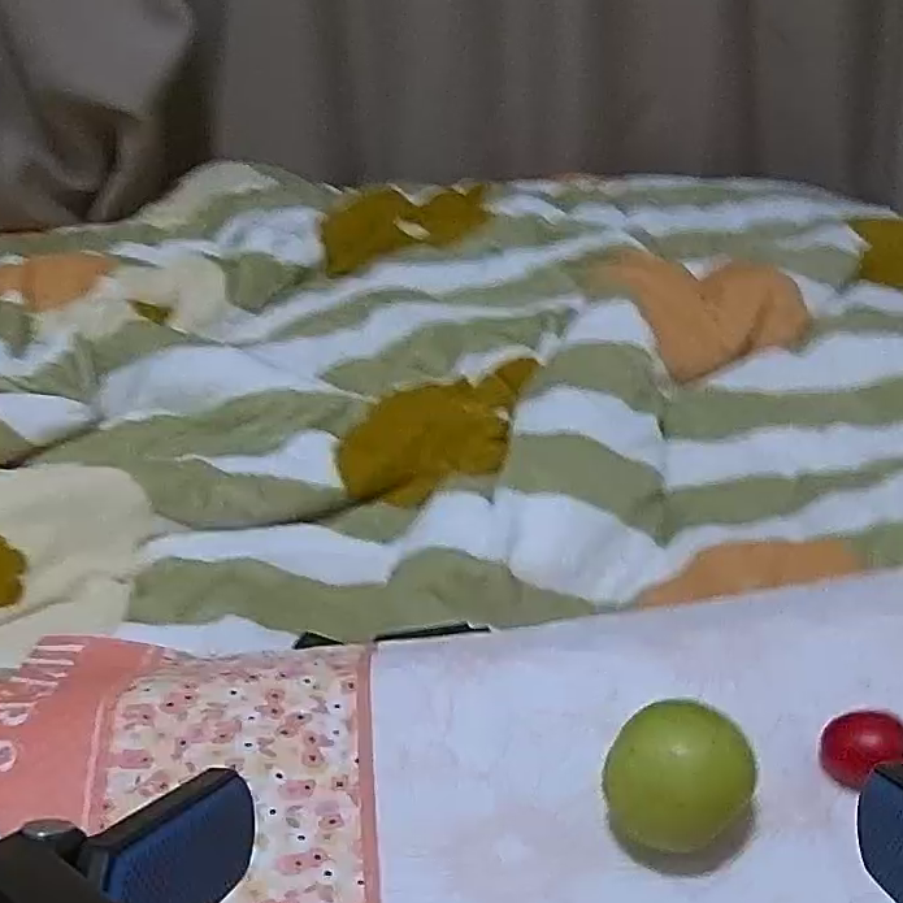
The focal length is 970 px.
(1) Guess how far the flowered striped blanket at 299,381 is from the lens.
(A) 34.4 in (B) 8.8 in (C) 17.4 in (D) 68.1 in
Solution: A
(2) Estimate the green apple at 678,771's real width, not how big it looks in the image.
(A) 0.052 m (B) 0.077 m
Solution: A
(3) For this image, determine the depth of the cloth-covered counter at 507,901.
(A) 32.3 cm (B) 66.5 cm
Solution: A
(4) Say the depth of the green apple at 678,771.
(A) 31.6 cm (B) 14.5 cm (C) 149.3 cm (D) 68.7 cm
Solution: A
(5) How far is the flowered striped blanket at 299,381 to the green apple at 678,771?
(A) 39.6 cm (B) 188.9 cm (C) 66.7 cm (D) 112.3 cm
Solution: C
